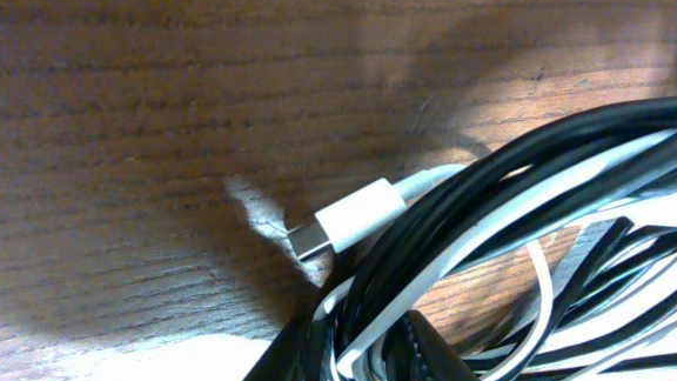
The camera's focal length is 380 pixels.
The camera depth at the surface at (464, 285) is 115 millimeters.
The distance between the camera and the surface at (601, 114) comes out to 73 millimeters.
The front-to-back separation from the surface at (82, 106) back to the surface at (486, 265) is 59 millimeters.
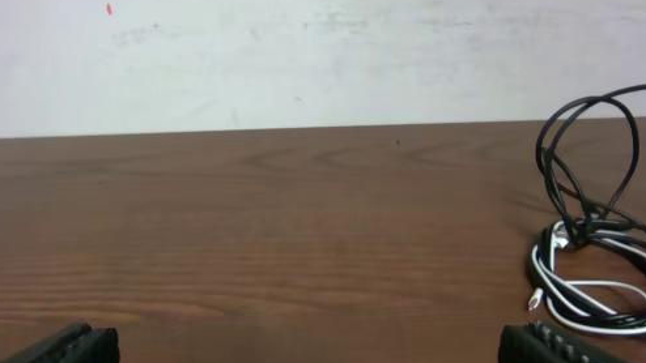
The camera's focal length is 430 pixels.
The camera depth at the surface at (441, 102) is 626 millimeters.
The distance between the camera and the surface at (117, 192) comes out to 469 millimeters.
The front-to-back separation from the surface at (71, 199) back to the surface at (145, 139) is 137 millimeters.
